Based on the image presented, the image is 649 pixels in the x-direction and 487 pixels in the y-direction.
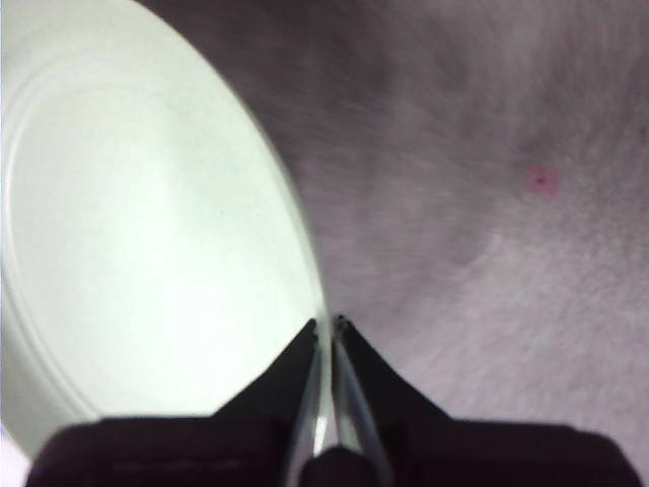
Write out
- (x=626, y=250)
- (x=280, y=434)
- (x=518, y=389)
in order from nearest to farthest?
(x=280, y=434) → (x=626, y=250) → (x=518, y=389)

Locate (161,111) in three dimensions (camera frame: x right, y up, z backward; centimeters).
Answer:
(-5.8, 4.5, -15.7)

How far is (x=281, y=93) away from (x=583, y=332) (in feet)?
0.50

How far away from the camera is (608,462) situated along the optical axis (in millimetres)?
54

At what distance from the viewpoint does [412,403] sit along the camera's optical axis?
8.6cm

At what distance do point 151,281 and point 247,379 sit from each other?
0.184 ft

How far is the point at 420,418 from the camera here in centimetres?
8.1

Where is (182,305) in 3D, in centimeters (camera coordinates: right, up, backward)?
(-5.9, -2.5, -17.9)

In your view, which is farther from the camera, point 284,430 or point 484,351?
point 484,351

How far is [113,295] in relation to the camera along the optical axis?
7.54 inches

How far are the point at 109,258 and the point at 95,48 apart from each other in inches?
3.14

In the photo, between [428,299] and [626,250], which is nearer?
[626,250]

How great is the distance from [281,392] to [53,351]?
0.17 m

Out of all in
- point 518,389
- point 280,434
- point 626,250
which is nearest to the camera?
point 280,434

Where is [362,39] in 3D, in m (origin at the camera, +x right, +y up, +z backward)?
(0.011, 0.077, -0.175)

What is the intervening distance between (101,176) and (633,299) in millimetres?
200

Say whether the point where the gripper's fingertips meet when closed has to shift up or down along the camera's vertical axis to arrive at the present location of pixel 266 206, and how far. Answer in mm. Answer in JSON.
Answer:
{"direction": "up", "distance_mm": 42}

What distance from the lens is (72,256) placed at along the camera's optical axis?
193mm

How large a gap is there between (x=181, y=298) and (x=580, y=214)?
15.0 cm

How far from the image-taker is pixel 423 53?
16.7 centimetres

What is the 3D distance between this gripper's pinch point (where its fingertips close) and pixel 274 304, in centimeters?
4.0

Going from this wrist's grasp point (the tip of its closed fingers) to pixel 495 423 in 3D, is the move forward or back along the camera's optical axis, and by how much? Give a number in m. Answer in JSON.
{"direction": "back", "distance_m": 0.064}

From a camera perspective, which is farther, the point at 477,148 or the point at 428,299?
the point at 428,299

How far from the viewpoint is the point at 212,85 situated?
0.495ft

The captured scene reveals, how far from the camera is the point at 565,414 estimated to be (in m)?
0.18

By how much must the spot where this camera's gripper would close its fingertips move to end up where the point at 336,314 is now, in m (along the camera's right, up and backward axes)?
(0.001, -0.004, -0.090)

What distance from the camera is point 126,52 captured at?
5.99 inches
